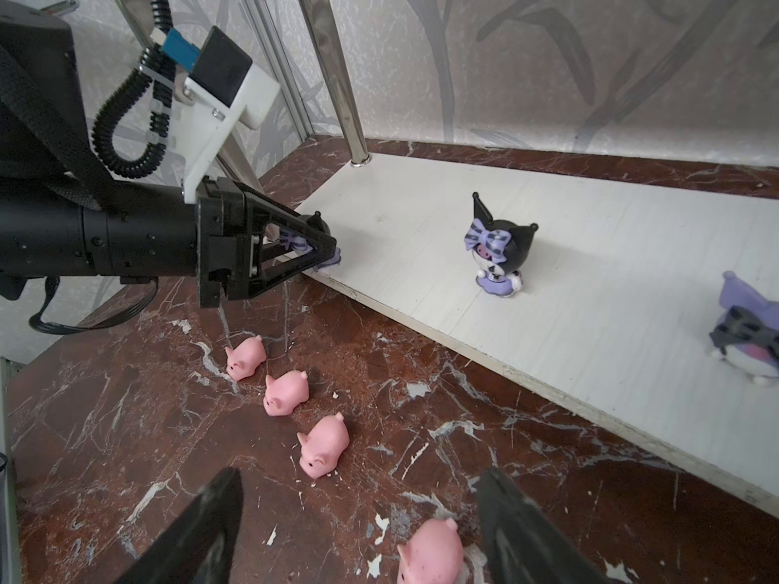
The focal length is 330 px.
If you scanned the image starting at its left edge, which would you reach last, the pig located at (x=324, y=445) or the black-and-lilac horned figurine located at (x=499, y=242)?
1. the pig
2. the black-and-lilac horned figurine
-> 2
In the camera image, which way does the gripper travel when it goes straight from the black-and-lilac horned figurine over to the pig: right or left?
1. right
2. left
-> 2
